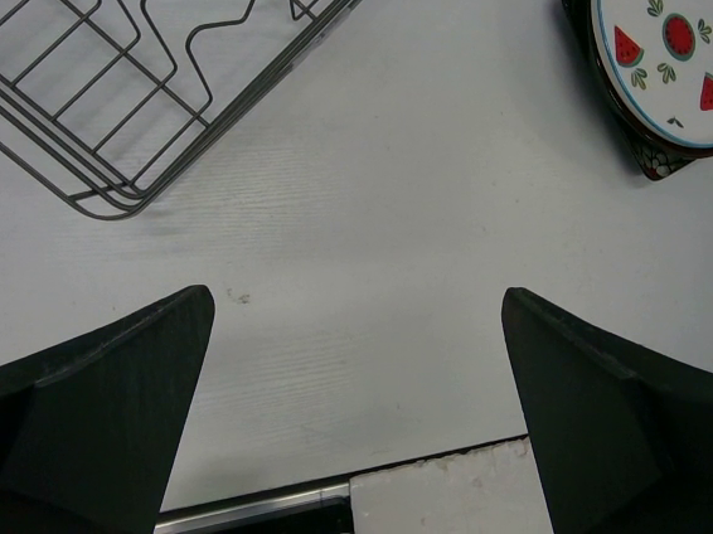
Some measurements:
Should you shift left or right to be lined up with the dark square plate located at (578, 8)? Compared with the jaws, the dark square plate located at (578, 8) is off to the right.
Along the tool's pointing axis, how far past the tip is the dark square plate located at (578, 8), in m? The along-axis distance from the fingertips to the dark square plate located at (578, 8) works out to 0.314 meters.
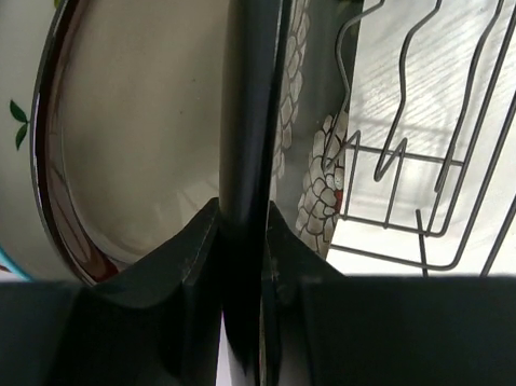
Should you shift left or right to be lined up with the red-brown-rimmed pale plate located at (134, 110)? Compared with the jaws, the red-brown-rimmed pale plate located at (134, 110) is off to the left.
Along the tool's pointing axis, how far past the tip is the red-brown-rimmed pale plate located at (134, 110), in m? The along-axis distance from the fingertips to the red-brown-rimmed pale plate located at (134, 110) works out to 0.038 meters.
